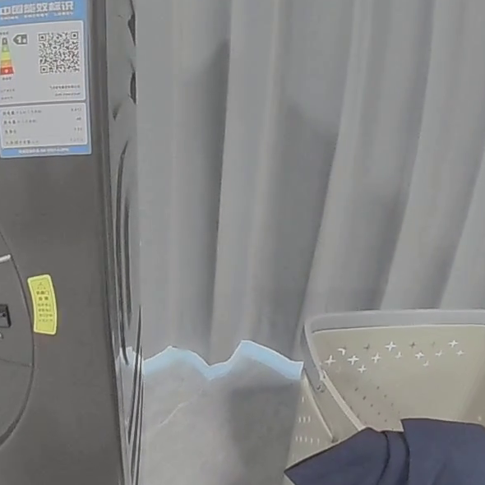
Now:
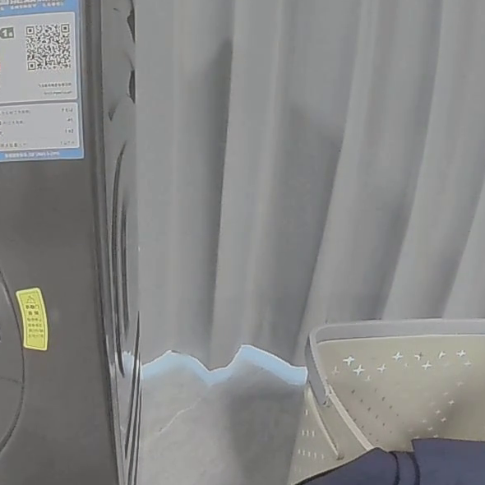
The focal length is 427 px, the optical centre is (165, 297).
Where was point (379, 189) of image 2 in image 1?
[373, 186]
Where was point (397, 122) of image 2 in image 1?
[390, 120]
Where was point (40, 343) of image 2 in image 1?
[50, 327]
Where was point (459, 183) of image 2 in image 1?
[452, 180]
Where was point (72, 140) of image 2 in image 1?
[81, 138]
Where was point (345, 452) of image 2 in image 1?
[339, 433]
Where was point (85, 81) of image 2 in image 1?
[93, 84]
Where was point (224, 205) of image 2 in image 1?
[223, 202]
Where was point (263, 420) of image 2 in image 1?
[262, 412]
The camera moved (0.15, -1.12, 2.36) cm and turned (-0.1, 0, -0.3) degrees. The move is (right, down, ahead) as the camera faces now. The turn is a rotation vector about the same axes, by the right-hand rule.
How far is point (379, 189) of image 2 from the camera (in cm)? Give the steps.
Match in image 1: (373, 186)
Lens distortion: too large to triangulate
Depth ≈ 84.1 cm
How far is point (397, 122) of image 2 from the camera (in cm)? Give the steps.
Match in image 1: (390, 120)
Lens distortion: too large to triangulate
Depth ≈ 77.1 cm
